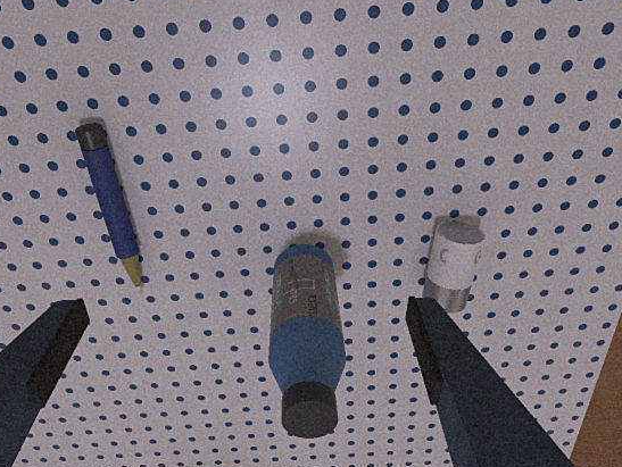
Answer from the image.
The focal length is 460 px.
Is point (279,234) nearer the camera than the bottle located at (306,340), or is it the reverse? The bottle located at (306,340).
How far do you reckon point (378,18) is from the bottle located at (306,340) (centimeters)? 19.3 cm.
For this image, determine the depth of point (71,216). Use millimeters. 330 mm.
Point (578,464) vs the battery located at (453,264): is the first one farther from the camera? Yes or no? Yes.
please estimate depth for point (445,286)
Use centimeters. 33.6 cm.
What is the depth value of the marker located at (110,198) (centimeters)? 30.7 cm.
